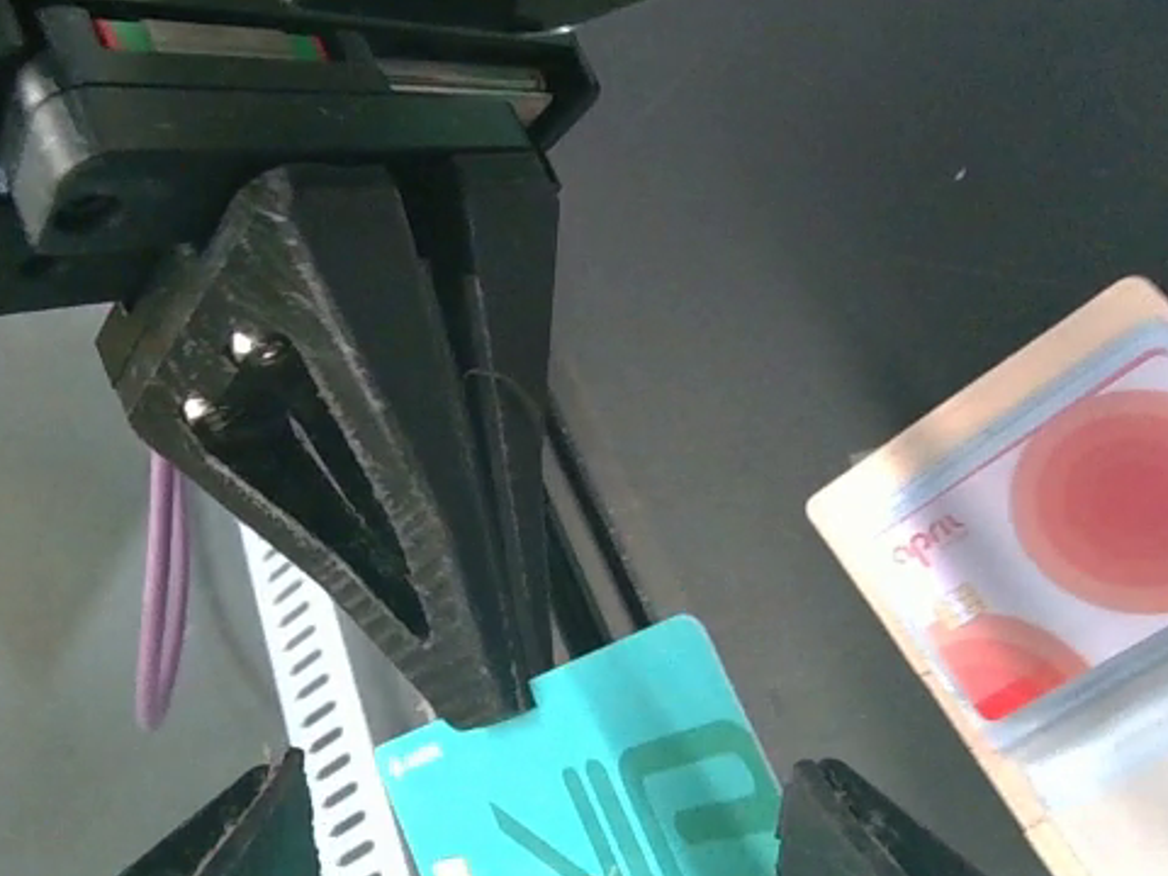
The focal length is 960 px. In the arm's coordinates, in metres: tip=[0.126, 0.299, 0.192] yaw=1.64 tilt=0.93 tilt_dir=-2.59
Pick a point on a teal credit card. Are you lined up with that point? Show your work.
Teal credit card: at (592, 838)
Where the gripper would land if lowered straight down: (671, 808)
Error right in the image ~ -0.015 m
Error up in the image ~ -0.004 m
Image right, in the arm's axes = (cos(yaw), sin(yaw)) = (cos(1.64), sin(1.64)) = (-0.069, 0.998)
Image up, in the arm's axes = (-sin(yaw), cos(yaw)) = (-0.998, -0.069)
Move = error right * image right + error up * image up = -0.015 * (-0.069, 0.998) + (-0.004) * (-0.998, -0.069) = (0.005, -0.015) m
Target = tip + move = (0.126, 0.299) + (0.005, -0.015) = (0.131, 0.284) m
Distance to move = sqrt(0.005**2 + (-0.015)**2) = 0.016 m
Lined up (within 0.02 m)? 0.016 < 0.02, so yes
